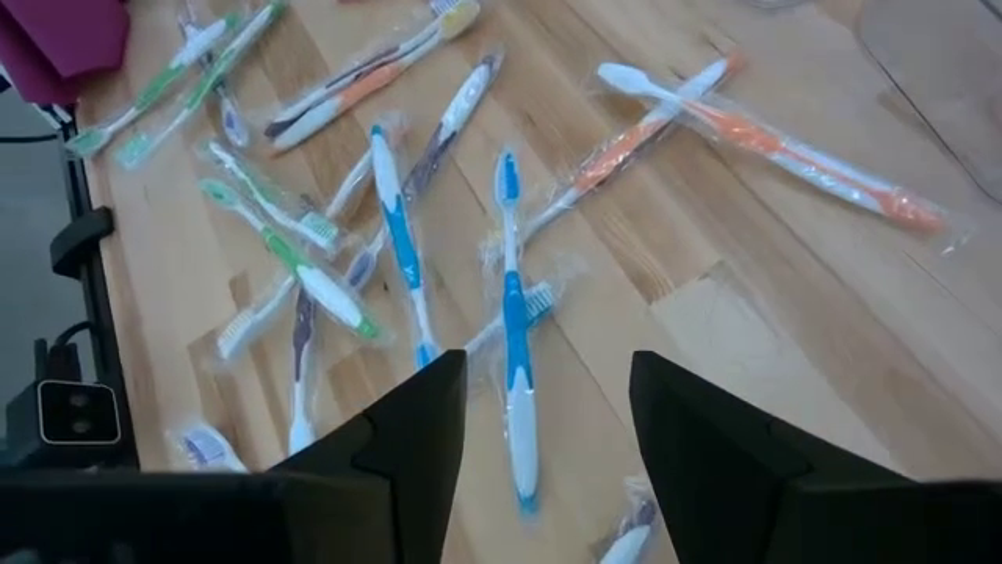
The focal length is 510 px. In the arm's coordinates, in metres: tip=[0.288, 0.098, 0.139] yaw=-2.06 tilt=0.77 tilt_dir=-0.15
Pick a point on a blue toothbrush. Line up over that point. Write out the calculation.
Blue toothbrush: at (512, 320)
Where the gripper would land: (622, 427)
Offset right in the image ≈ -0.048 m
Offset up in the image ≈ 0.052 m
Image right, in the arm's axes = (cos(yaw), sin(yaw)) = (cos(-2.06), sin(-2.06)) = (-0.470, -0.883)
Image up, in the arm's axes = (-sin(yaw), cos(yaw)) = (0.883, -0.470)
Move = offset right · image right + offset up · image up = -0.048 · (-0.470, -0.883) + 0.052 · (0.883, -0.470) = (0.068, 0.018) m
New position = tip + move = (0.288, 0.098) + (0.068, 0.018) = (0.356, 0.116) m
Length of the move = √(0.068² + 0.018²) = 0.070 m
Lined up before the move (within 0.02 m)? 0.070 ≥ 0.02, so no
